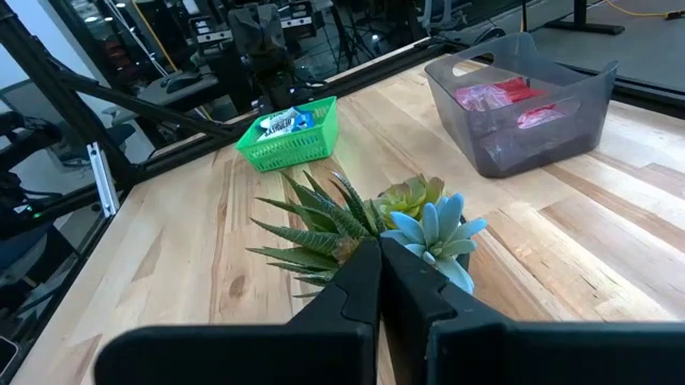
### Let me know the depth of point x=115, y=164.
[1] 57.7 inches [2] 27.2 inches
[2] 27.2 inches

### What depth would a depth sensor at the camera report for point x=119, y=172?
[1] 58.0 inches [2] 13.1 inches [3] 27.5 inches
[3] 27.5 inches

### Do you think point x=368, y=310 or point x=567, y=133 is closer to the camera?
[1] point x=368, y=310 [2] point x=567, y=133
[1] point x=368, y=310

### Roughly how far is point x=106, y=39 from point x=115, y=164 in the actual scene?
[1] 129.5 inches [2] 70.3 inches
[1] 129.5 inches

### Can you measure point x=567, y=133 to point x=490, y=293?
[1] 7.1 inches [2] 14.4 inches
[1] 7.1 inches

